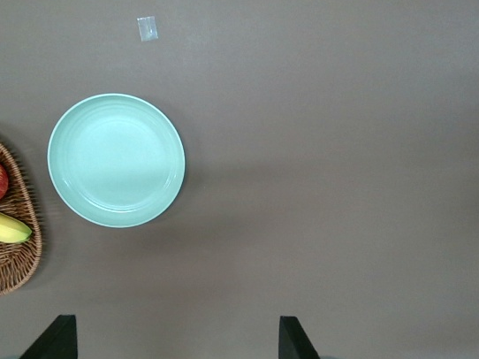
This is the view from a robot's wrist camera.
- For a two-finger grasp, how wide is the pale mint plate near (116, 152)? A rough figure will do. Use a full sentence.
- In reality, the pale mint plate near (116, 152) is 19 cm wide.
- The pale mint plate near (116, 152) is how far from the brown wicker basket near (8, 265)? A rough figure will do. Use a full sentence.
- The segment joining the brown wicker basket near (8, 265) and the pale mint plate near (116, 152) has a length of 25 cm.
